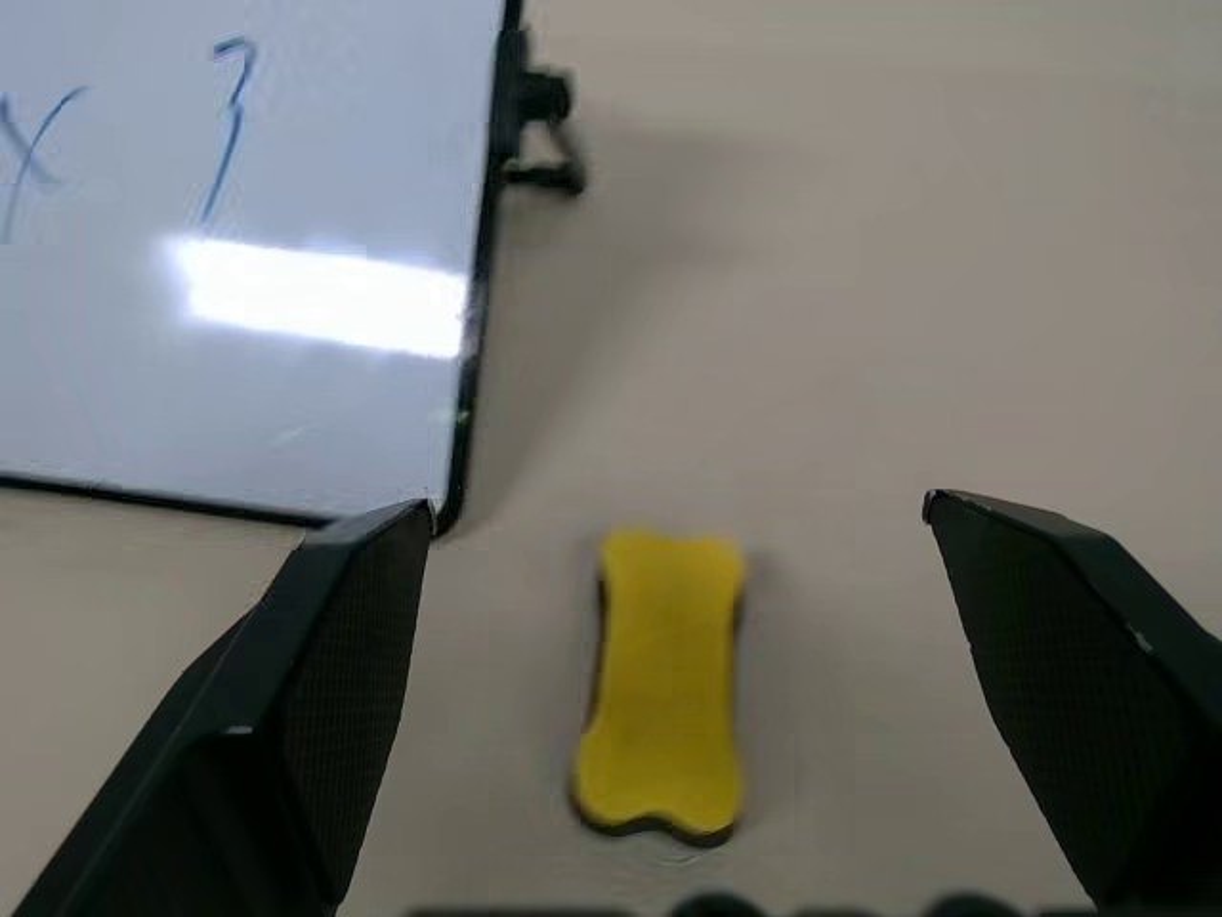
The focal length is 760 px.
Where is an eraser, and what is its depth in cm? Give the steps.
Pixel: (665, 688)
Opposite edges: (651, 829), (690, 537)
Size in pixels = √((690 - 651)² + (829 - 537)²) = 295 px
True size ≈ 6.8 cm
Distance = focal length × true size / size in pixels = 760 × 6.8 / 295 = 17.5 cm
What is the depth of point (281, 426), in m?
0.202
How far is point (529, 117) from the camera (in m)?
0.212
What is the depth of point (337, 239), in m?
0.205
